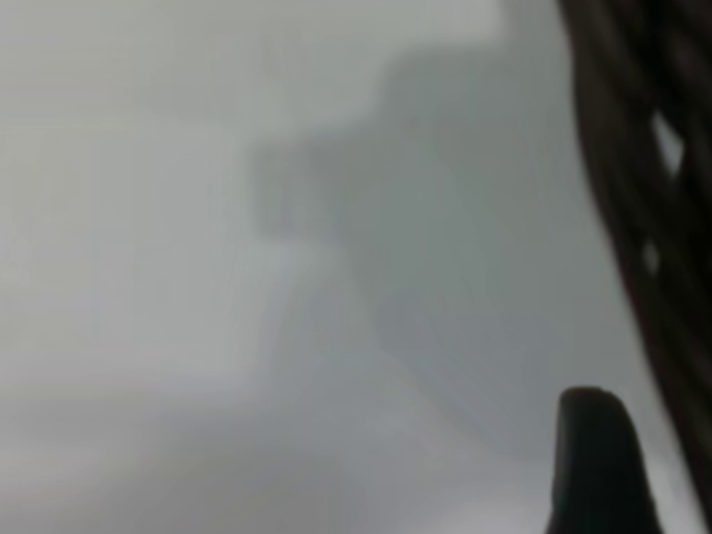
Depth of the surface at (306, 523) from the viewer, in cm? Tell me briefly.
The depth is 24.0cm.

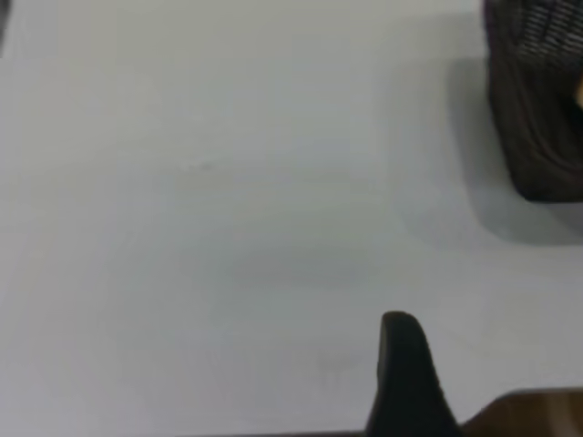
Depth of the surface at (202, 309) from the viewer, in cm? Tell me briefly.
The depth is 44.4cm.

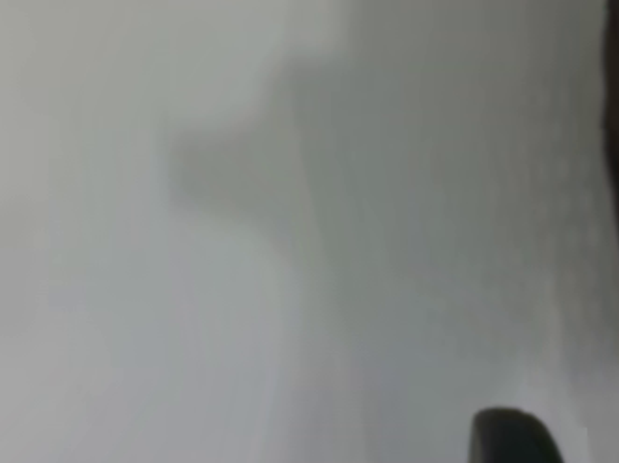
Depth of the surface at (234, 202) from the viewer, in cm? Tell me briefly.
The depth is 36.0cm.

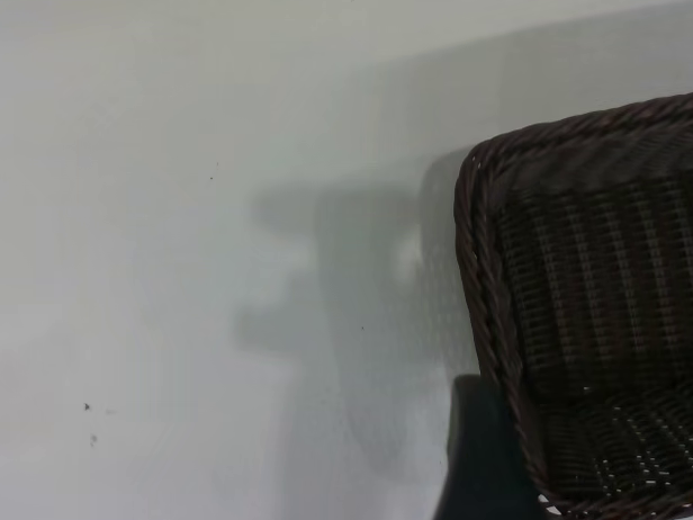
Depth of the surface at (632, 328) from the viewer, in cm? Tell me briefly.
The depth is 42.6cm.

